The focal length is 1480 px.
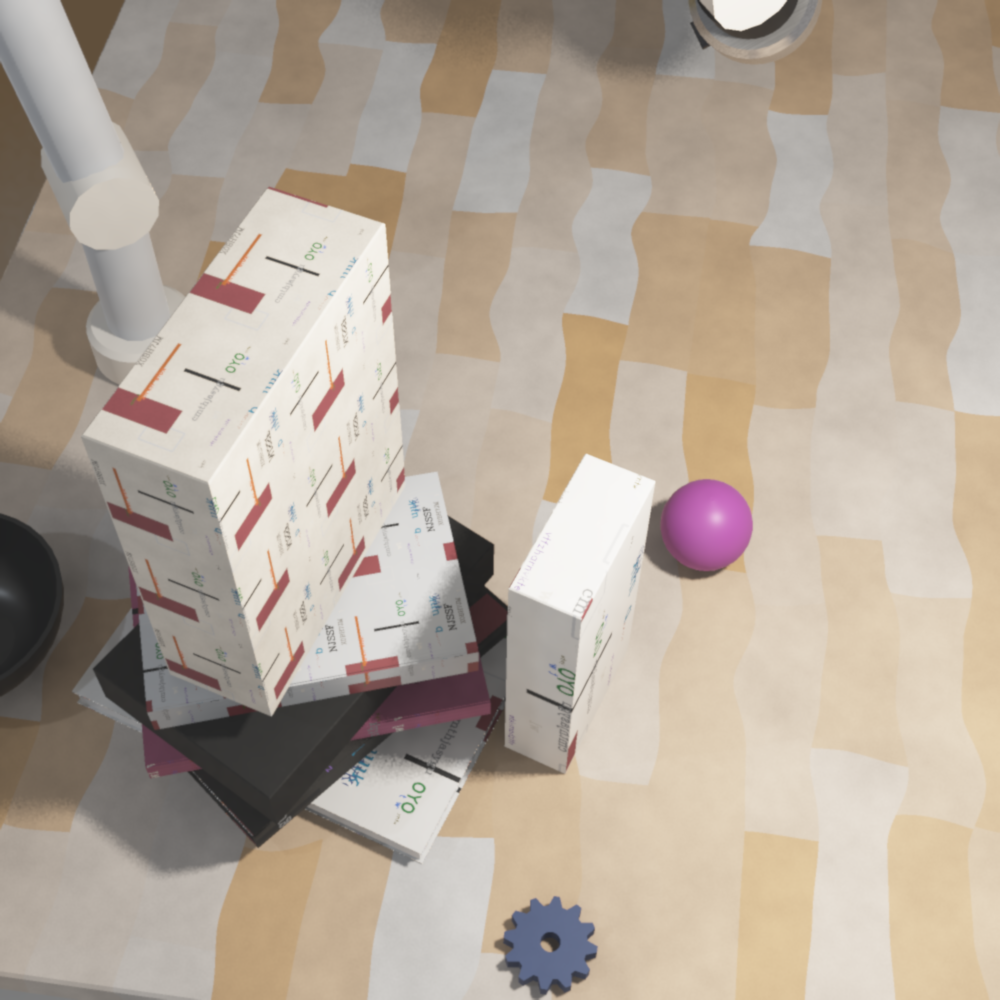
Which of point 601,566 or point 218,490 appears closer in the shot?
point 218,490

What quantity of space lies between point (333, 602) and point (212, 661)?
0.082 m

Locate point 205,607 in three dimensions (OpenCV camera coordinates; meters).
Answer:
(-0.136, 0.050, 0.683)

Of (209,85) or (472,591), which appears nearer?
(472,591)

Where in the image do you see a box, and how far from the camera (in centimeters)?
(258, 446), 62.0 centimeters

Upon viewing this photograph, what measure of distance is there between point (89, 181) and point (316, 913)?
1.435 ft

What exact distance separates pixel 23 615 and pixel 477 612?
10.96 inches

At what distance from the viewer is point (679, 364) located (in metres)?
1.024

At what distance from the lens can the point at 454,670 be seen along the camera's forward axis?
2.595 ft

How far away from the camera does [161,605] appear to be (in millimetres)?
702

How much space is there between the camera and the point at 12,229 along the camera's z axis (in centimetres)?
240.6

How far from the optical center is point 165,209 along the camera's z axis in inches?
43.54

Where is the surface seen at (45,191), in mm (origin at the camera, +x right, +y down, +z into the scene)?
(-343, -233, 1116)

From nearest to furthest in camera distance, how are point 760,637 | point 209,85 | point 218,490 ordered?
point 218,490, point 760,637, point 209,85

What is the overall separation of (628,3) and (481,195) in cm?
26.1

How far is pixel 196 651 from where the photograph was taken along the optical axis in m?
0.729

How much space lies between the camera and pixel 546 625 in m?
0.724

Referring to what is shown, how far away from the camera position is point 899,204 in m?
1.115
